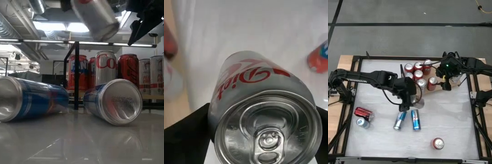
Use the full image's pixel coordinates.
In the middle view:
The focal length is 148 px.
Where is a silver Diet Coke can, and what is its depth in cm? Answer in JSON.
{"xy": [265, 104], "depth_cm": 7.6}
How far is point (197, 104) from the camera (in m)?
0.33
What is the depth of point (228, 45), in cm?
38.0
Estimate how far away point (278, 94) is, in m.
0.07
